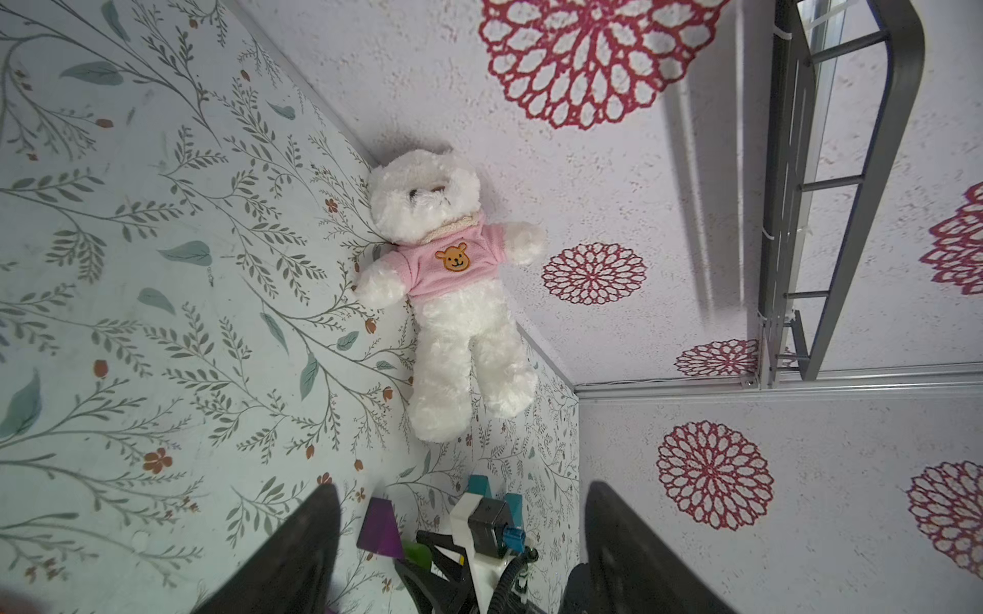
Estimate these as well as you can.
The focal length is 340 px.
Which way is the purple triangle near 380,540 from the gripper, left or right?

Hmm, left.

